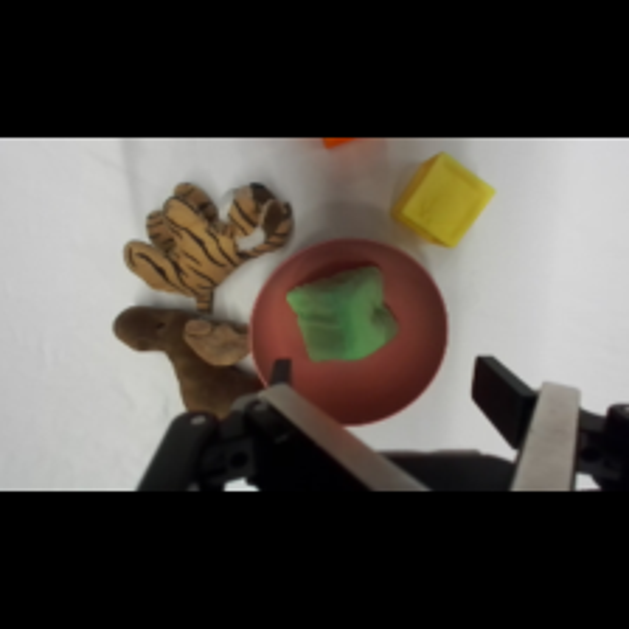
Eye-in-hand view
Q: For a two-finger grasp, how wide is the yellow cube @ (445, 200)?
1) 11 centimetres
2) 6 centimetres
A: 2
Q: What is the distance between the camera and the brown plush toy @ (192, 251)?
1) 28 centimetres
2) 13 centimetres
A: 1
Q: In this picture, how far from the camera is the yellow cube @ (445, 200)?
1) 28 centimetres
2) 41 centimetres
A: 1
